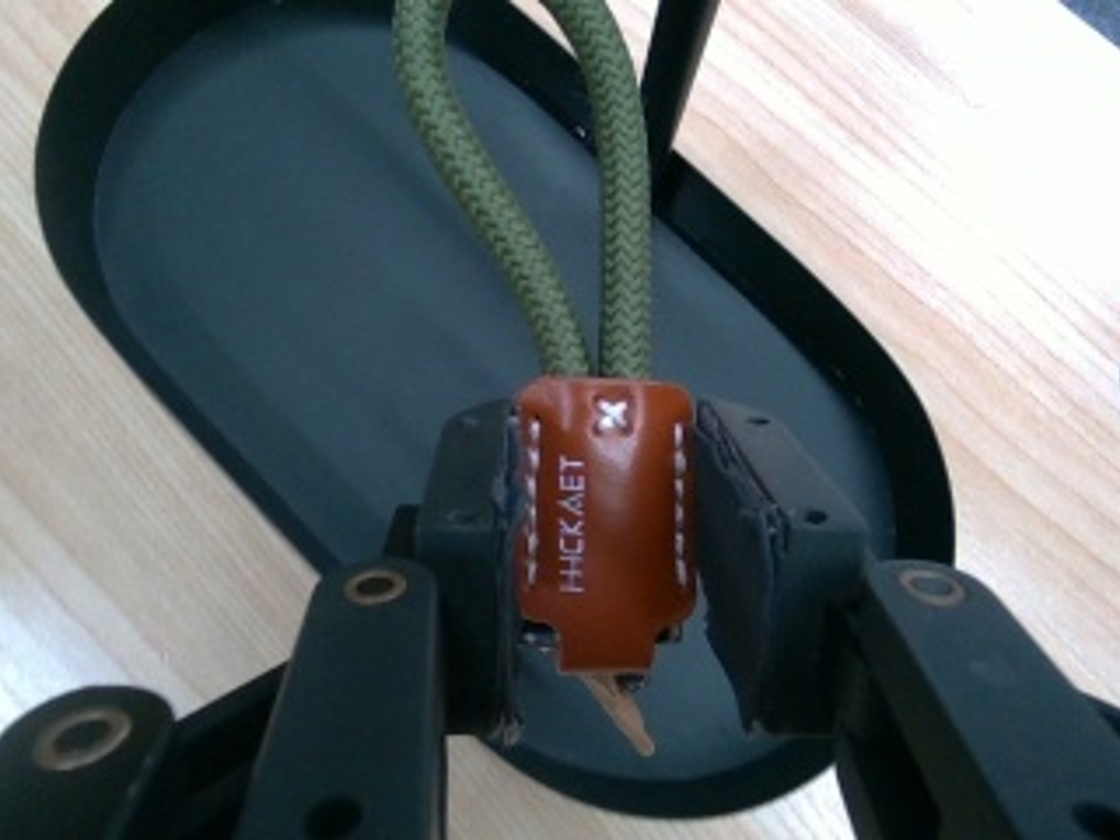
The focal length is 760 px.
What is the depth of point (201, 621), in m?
0.219
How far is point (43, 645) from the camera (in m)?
0.216
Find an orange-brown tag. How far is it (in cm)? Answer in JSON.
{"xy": [607, 537], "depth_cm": 9.7}
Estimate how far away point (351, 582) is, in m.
0.071
